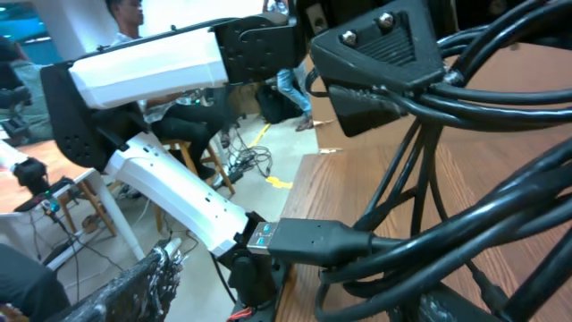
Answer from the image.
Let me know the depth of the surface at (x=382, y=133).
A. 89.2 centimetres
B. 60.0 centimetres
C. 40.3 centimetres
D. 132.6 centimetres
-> A. 89.2 centimetres
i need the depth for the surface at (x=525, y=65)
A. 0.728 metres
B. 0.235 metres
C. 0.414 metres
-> A. 0.728 metres
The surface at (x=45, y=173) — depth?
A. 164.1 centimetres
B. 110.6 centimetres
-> B. 110.6 centimetres
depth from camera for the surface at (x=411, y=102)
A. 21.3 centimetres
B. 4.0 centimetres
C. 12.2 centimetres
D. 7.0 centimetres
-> C. 12.2 centimetres
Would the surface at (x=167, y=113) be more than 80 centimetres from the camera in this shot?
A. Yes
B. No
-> A. Yes
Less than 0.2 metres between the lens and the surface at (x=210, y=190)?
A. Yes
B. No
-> B. No
